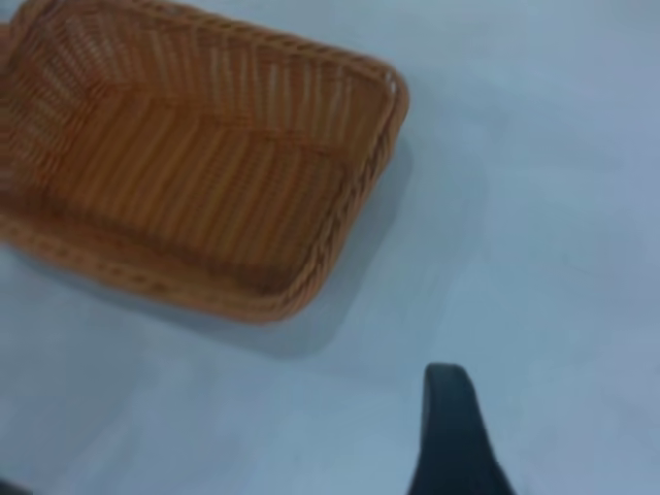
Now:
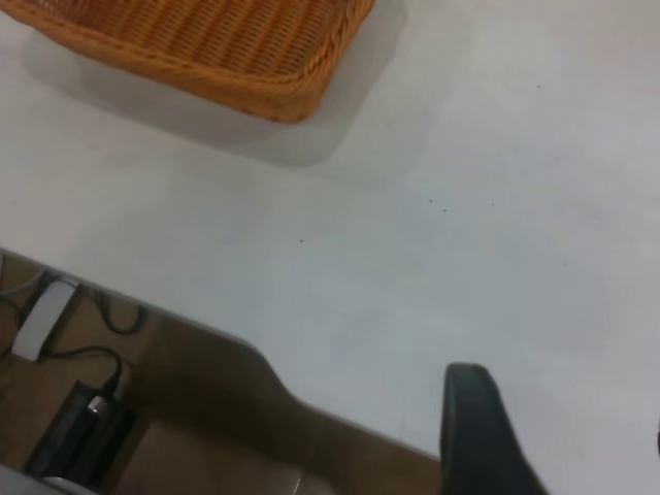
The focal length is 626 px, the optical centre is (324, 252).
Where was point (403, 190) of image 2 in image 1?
[413, 389]
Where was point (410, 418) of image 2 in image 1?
out of view
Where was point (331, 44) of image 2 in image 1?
[321, 256]
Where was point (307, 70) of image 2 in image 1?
[293, 293]
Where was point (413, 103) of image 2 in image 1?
[421, 276]
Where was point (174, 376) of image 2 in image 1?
hidden
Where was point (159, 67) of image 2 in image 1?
[125, 285]
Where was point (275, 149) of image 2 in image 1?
[267, 337]
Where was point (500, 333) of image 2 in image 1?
out of view
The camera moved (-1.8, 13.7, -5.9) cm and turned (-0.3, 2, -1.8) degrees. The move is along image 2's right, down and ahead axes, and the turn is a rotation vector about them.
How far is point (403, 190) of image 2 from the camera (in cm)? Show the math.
Match in image 1: (413, 389)
Lens distortion: small
With the camera's turn undone = (413, 389) rotated by (0.3, -2, 1.8) degrees = (386, 387)
Parallax in y = 387 - 190 = 197 px
Pixels from centre = 387 - 252 = 135 px
Depth = (focal length × move down - pixels from centre × move ahead) / parallax = (626 × 13.7 - 135 × (-5.9)) / 197 = (8576.2 - (-796.5)) / 197 = 9372.7 / 197 = 47.6 cm
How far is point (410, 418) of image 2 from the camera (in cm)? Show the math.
Match in image 1: out of view, so can't triangulate
Depth by eye ≈ 40.6 cm
